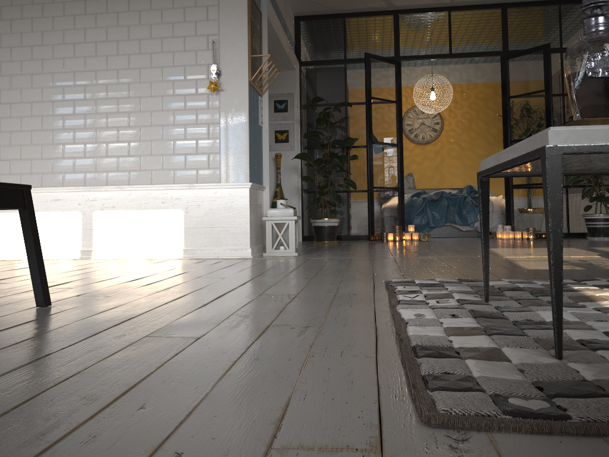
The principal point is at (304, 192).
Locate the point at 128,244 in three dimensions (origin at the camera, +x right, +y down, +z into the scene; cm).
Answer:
(-143, 42, 428)

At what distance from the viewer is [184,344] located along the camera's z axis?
1356 millimetres

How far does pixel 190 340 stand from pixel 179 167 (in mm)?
2980

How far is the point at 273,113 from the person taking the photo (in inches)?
270

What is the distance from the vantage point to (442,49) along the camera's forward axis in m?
6.79

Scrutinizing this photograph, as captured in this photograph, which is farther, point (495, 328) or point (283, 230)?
point (283, 230)

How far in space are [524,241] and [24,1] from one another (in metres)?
5.54

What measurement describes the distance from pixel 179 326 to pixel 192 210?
2.71m

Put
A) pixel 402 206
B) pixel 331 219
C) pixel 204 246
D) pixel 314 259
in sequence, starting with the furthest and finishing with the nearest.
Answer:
pixel 402 206, pixel 331 219, pixel 204 246, pixel 314 259

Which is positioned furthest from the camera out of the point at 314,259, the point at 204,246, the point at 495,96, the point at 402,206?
the point at 495,96

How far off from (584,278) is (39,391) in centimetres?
221

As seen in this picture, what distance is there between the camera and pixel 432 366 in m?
1.06

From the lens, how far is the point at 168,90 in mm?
4266

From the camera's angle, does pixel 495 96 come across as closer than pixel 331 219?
No

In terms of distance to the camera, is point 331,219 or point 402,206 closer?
point 331,219

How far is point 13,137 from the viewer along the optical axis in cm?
442

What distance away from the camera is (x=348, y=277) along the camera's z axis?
273 centimetres

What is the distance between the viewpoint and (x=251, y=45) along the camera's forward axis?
4.35 meters

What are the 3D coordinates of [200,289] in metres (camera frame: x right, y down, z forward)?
(-0.47, 0.44, 2.39)

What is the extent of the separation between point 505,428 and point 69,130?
4.32 metres

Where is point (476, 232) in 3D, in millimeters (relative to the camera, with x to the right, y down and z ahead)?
(2330, 539, 7121)

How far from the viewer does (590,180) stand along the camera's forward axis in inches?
239

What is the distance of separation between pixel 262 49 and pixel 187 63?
2.59ft
